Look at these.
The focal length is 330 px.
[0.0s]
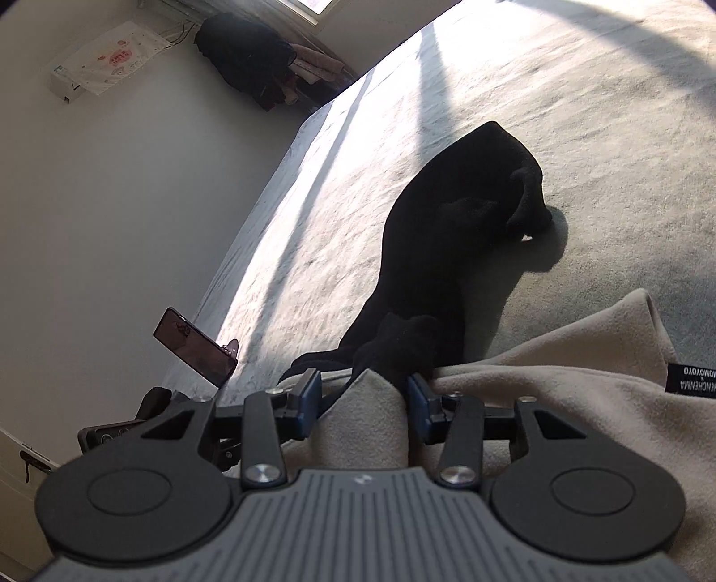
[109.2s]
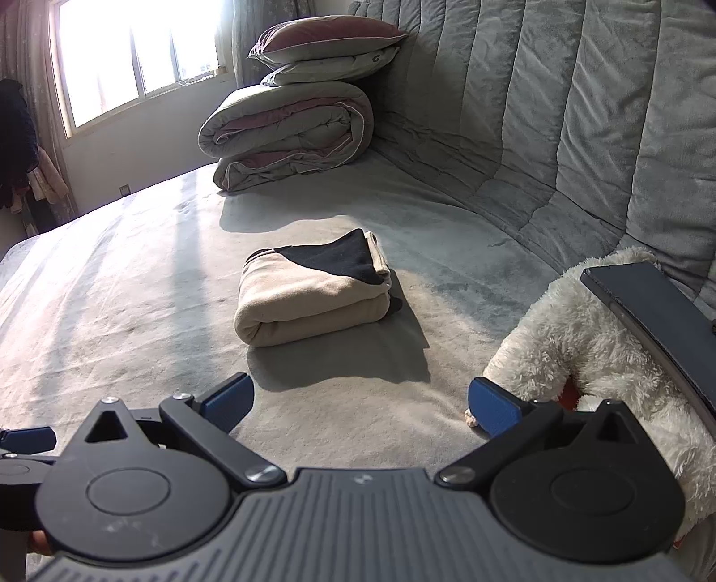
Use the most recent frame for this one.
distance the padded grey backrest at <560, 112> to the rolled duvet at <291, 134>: 0.73m.
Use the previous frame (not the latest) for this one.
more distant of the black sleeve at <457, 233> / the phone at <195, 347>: The phone.
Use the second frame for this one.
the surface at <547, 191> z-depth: 0.46m.
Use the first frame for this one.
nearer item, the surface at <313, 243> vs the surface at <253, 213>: The surface at <313, 243>.
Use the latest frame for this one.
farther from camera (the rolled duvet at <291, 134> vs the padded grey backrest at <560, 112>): The rolled duvet.
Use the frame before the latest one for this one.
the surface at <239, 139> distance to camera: 2.16m.
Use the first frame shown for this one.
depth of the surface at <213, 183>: 1.96m.
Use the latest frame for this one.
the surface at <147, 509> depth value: 0.04m.
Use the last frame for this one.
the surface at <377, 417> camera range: 0.30m.
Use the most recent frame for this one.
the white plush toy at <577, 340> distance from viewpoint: 0.25m.
